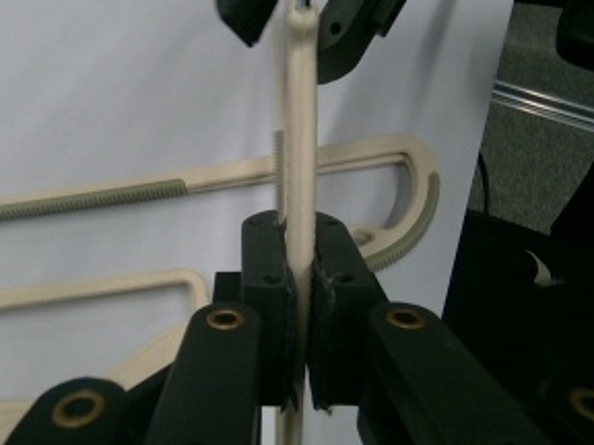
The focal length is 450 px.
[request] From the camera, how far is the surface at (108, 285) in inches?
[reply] approx. 8.0 inches
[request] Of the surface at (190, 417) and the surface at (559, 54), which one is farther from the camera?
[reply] the surface at (559, 54)
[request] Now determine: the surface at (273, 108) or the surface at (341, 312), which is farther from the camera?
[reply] the surface at (273, 108)
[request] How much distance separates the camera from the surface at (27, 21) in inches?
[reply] approx. 11.6 inches
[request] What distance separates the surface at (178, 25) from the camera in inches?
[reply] approx. 12.0 inches
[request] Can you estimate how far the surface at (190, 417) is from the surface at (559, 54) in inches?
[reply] approx. 15.4 inches
